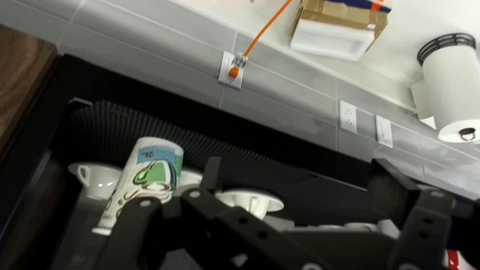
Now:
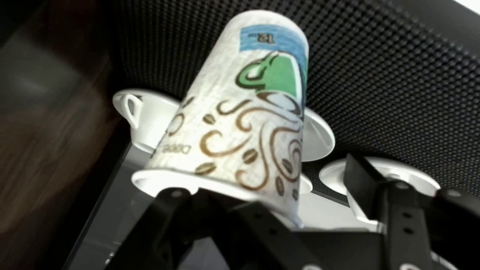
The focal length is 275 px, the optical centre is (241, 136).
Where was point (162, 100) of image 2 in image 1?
[105, 168]
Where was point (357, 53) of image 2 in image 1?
[209, 149]
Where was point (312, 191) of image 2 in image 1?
hidden
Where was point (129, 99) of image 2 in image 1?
[81, 168]
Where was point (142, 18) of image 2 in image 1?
[89, 132]
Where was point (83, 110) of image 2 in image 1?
[49, 181]
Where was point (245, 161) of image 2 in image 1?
hidden
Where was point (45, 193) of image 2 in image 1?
[26, 240]
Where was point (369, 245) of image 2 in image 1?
on the gripper
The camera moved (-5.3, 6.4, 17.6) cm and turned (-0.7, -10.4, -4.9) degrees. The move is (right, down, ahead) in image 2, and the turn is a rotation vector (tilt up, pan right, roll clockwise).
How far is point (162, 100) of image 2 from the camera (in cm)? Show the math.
Same point in image 1: (105, 168)
Lens distortion: small
Without the rotation = (105, 168) rotated by (0.7, 10.4, 4.9) degrees = (161, 154)
Shift in y = 154 - 100 = 54 px
Pixels from centre = 154 - 136 = 18 px
Depth = (focal length · move down - pixels from centre · move ahead) / shift = (275 · 6.4 - 18 · 17.6) / 54 = (1760 - 316.8) / 54 = 1443.2 / 54 = 26.7 cm
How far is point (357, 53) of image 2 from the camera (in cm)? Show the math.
Same point in image 1: (209, 149)
Lens distortion: small
Without the rotation = (209, 149) rotated by (0.7, 10.4, 4.9) degrees = (258, 145)
Shift in x = 258 - 357 = -99 px
Pixels from centre = 258 - 241 = 17 px
Depth = (focal length · move right - pixels from centre · move ahead) / shift = (275 · (-5.3) - 17 · 17.6) / (-99) = (-1457.5 - 299.2) / (-99) = -1756.7 / (-99) = 17.7 cm
